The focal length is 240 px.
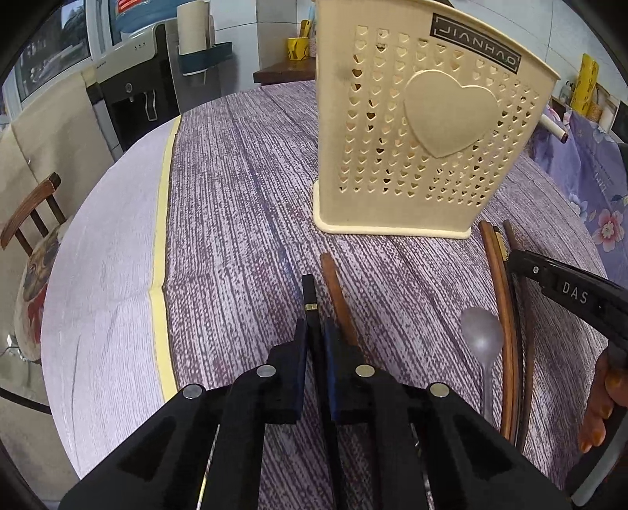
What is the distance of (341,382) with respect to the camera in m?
0.074

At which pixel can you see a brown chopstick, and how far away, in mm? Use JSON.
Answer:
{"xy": [334, 290], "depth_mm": 139}

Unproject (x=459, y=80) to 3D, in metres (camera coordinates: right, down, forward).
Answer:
(0.066, -0.084, 0.071)

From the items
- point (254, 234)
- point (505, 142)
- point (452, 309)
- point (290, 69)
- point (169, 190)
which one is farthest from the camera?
point (290, 69)

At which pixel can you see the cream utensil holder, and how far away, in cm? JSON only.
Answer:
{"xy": [411, 130], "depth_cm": 10.0}

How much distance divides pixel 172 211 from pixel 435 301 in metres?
0.216

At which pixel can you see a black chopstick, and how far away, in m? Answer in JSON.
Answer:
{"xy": [309, 292], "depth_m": 0.136}

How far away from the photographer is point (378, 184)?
5.29 inches

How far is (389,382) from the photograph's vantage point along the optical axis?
7.0 cm

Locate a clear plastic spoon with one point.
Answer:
[482,334]

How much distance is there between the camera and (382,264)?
154 mm

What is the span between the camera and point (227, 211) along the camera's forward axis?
180mm

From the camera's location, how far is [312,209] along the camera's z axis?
18.1 cm

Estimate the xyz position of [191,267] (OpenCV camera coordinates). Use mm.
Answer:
(-84, 3, 149)

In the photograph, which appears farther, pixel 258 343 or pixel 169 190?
pixel 169 190

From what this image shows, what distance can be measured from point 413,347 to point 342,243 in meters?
0.082

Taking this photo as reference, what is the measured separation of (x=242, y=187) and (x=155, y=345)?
145 millimetres

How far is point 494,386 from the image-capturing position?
104mm

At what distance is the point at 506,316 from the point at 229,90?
0.949 meters

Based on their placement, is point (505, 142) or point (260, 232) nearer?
point (505, 142)

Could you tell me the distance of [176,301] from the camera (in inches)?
5.30
